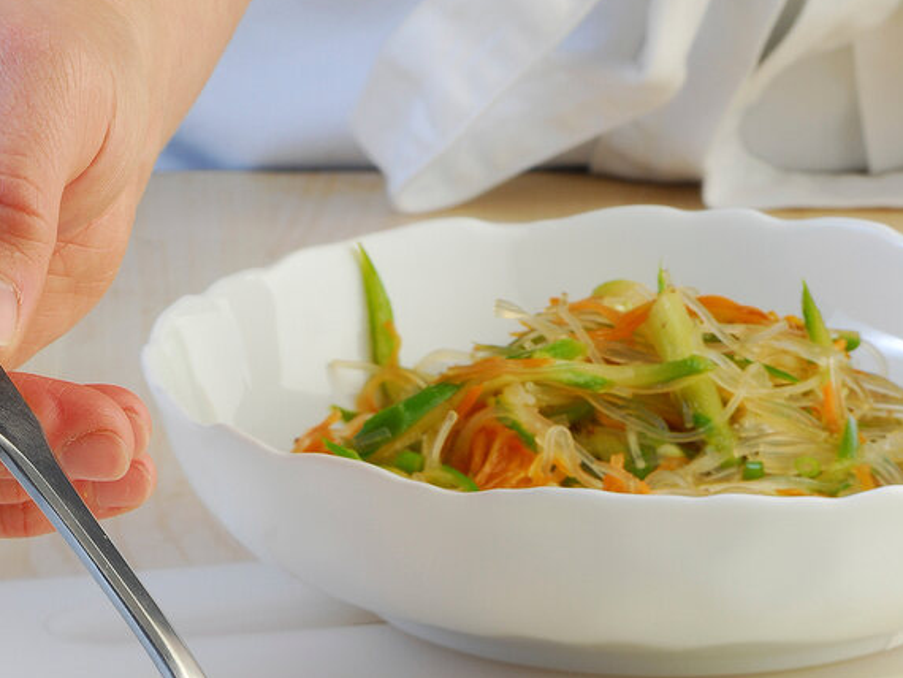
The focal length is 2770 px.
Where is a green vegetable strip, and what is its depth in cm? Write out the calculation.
Position in the image: (678, 347)
Endpoints: (659, 293), (726, 452)
Size in pixels = √((726 - 659)² + (452 - 293)²) = 173 px
Real size ≈ 3.6 cm
Depth = focal length · real size / size in pixels = 2770 · 3.6 / 173 = 57.6 cm
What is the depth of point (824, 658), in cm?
55.3
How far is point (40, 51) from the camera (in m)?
0.499
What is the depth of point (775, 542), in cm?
50.4
